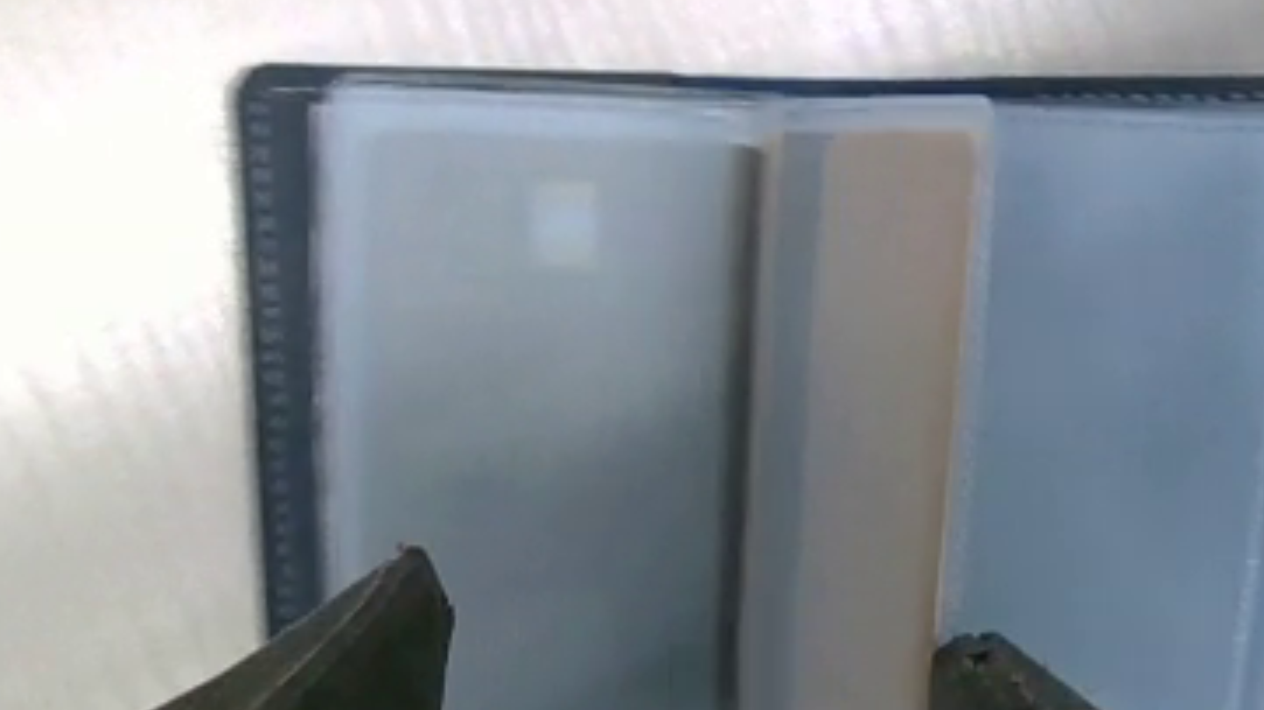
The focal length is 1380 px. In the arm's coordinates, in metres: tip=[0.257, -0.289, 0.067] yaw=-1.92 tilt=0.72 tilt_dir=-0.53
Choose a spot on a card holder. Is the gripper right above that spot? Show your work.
Card holder: pixel (747, 386)
Where the gripper would land: (639, 567)
Error right in the picture ≈ 0.016 m
Error up in the picture ≈ 0.026 m
Picture right, in the arm's axes = (cos(yaw), sin(yaw)) = (cos(-1.92), sin(-1.92)) = (-0.342, -0.940)
Picture up, in the arm's axes = (-sin(yaw), cos(yaw)) = (0.940, -0.342)
Move = error right × picture right + error up × picture up = 0.016 × (-0.342, -0.940) + 0.026 × (0.940, -0.342) = (0.019, -0.024) m
New position = tip + move = (0.257, -0.289) + (0.019, -0.024) = (0.276, -0.313) m
Length of the move = √(0.019² + (-0.024)²) = 0.031 m
Lined up (within 0.02 m)? 0.031 ≥ 0.02, so no
